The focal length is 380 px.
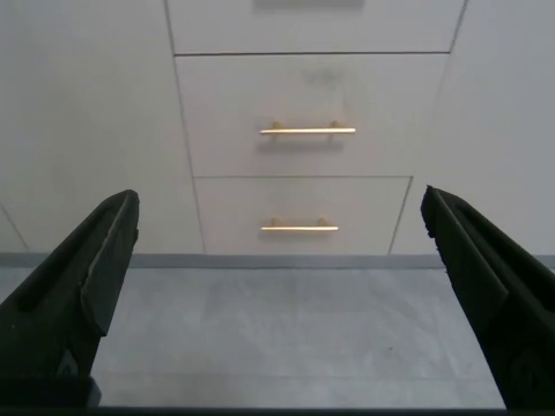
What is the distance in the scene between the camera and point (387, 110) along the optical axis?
2.038ft

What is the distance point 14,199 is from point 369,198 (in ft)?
2.317

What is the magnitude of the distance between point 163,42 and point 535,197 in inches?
29.12

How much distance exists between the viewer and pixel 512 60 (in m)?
0.574

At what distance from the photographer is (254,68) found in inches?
22.00

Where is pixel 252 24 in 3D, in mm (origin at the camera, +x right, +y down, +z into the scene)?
(-35, -253, 518)

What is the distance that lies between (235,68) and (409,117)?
29.4 centimetres

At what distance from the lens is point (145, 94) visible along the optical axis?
0.569 metres

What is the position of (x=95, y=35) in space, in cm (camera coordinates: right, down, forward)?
(-25.1, -23.9, 50.4)

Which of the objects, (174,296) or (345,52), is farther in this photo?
(174,296)

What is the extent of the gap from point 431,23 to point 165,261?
71.1 centimetres

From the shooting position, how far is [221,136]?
0.635m

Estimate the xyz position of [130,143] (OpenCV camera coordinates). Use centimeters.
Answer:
(-25.3, -11.0, 63.3)

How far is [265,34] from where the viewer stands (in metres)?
0.527

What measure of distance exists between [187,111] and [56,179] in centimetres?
30.7

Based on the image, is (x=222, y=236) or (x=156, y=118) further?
(x=222, y=236)

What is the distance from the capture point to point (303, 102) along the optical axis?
607 millimetres

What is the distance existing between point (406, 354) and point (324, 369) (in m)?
0.170

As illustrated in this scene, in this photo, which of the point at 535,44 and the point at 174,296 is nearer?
the point at 535,44

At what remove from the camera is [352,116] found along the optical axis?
63.1 centimetres

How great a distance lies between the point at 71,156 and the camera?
65.1 cm
